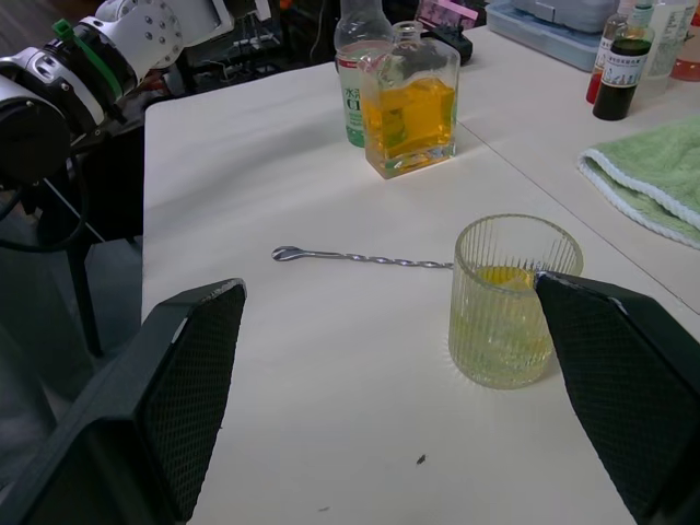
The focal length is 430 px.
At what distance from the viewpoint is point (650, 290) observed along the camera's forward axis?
1.088ft

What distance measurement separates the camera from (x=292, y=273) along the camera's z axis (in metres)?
0.379

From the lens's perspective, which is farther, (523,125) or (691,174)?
(523,125)

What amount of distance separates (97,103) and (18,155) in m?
0.079

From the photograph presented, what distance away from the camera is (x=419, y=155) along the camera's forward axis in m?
0.467

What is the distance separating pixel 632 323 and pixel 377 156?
412 millimetres

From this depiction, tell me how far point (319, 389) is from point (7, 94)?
11.87 inches

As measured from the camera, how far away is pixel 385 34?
43.9 cm

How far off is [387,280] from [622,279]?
190 millimetres

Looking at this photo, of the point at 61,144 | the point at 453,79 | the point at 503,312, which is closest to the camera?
the point at 503,312

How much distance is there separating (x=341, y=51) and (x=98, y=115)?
24.7cm

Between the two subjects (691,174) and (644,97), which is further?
(644,97)

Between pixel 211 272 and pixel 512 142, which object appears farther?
pixel 512 142

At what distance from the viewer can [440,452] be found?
0.857 ft

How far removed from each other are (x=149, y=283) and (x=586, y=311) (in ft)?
1.245

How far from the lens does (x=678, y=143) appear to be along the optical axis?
417mm

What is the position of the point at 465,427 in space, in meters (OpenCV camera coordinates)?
(0.074, 0.106, 0.271)

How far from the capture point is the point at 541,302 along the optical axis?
0.332 ft

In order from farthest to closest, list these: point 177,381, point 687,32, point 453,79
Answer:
point 687,32
point 453,79
point 177,381

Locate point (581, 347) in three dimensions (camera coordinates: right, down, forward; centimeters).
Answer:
(4.6, 1.7, 8.4)

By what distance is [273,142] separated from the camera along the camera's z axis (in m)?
0.545

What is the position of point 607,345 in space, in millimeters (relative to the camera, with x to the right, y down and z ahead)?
(46, 15, 75)

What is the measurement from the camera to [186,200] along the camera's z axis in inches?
18.66
